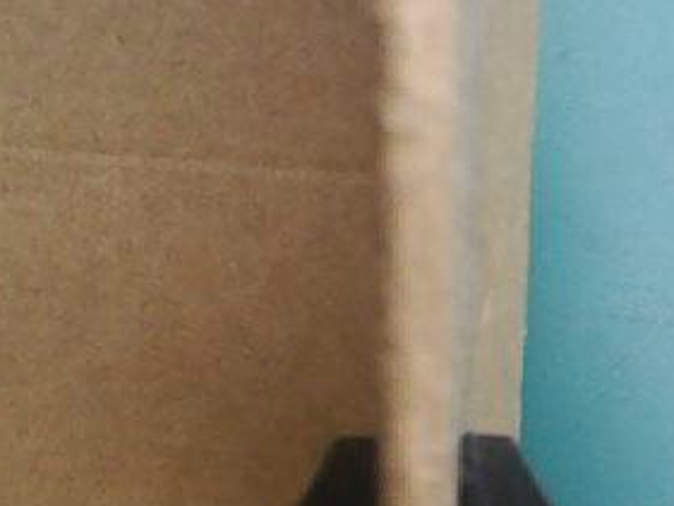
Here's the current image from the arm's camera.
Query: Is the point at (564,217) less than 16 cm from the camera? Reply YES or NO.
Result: NO.
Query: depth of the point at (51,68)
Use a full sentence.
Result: The picture puts the point at (51,68) at a depth of 16 cm.
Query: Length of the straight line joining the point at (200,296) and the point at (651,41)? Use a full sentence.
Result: Measured in 3D, the distance from the point at (200,296) to the point at (651,41) is 21 cm.
